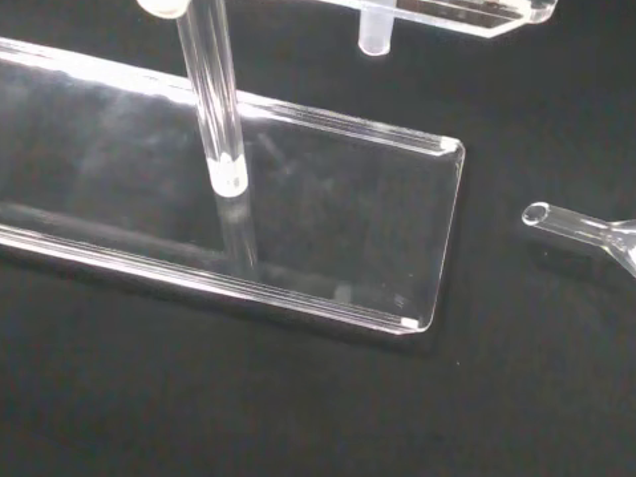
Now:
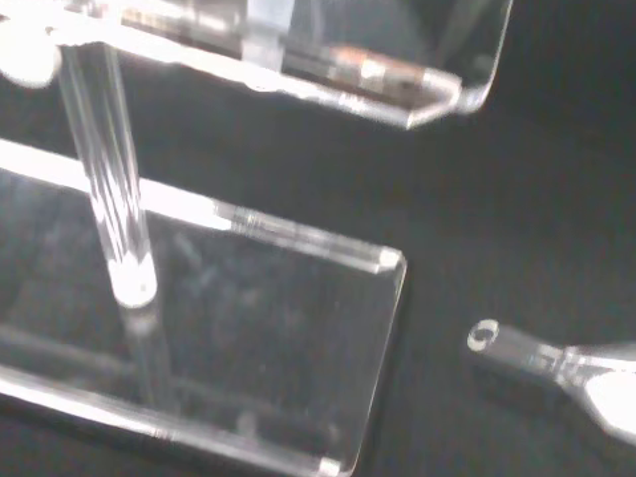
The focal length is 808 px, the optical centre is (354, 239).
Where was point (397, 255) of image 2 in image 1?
[456, 142]
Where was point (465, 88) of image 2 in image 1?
[534, 6]
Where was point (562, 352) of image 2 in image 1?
[608, 227]
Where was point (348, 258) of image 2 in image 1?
[412, 147]
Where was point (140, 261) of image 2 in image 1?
[234, 158]
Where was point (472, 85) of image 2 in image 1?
[539, 4]
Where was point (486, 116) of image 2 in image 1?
hidden
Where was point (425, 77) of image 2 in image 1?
out of view
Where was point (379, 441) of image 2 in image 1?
[447, 305]
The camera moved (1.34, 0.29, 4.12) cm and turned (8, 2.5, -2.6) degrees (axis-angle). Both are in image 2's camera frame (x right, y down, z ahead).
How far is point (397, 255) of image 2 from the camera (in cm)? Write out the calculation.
Same point in image 1: (456, 142)
Lens distortion: small
Without the rotation = (456, 142) rotated by (-8, -2.5, 2.6) degrees = (421, 259)
Disparity in x = 421 - 397 = 24 px
Pixels from centre = 421 - 354 = 67 px
Depth = (focal length * move right - pixels from centre * move ahead) / disparity = (808 * 1.34 - 67 * 4.12) / 24 = (1082.72 - 276.04) / 24 = 806.68 / 24 = 33.6 cm
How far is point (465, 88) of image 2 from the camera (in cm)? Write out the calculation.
Same point in image 1: (534, 6)
Lens distortion: small
Without the rotation = (534, 6) rotated by (-8, -2.5, 2.6) degrees = (500, 133)
Disparity in y = 133 - 88 = 45 px
Pixels from centre = 133 - 239 = -106 px
Depth = (focal length * move down - pixels from centre * move ahead) / disparity = (808 * 0.29 - (-106) * 4.12) / 45 = (234.32 - (-436.72)) / 45 = 671.04 / 45 = 14.9 cm
